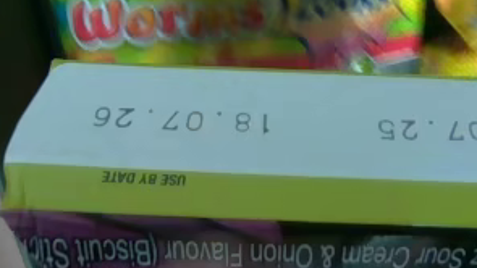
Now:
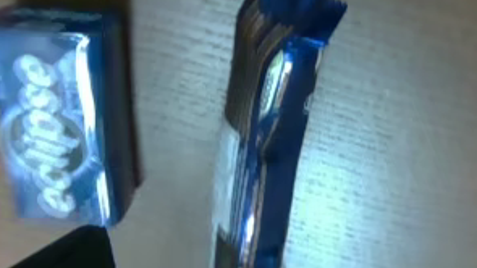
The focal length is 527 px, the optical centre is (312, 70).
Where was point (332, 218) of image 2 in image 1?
out of view
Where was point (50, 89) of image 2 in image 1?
out of view
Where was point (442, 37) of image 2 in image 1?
out of view
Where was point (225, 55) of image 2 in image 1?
out of view
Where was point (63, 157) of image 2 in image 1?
out of view
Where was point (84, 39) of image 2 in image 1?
out of view
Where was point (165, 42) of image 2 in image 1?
out of view
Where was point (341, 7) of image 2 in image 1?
out of view
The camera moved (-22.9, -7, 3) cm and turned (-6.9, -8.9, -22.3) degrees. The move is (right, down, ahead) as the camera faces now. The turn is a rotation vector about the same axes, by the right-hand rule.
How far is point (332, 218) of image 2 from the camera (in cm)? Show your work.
Same point in image 1: out of view, so can't triangulate
Estimated depth ~ 21.0 cm
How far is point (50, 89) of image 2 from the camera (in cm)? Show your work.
Same point in image 1: out of view, so can't triangulate
Estimated depth ~ 16.5 cm
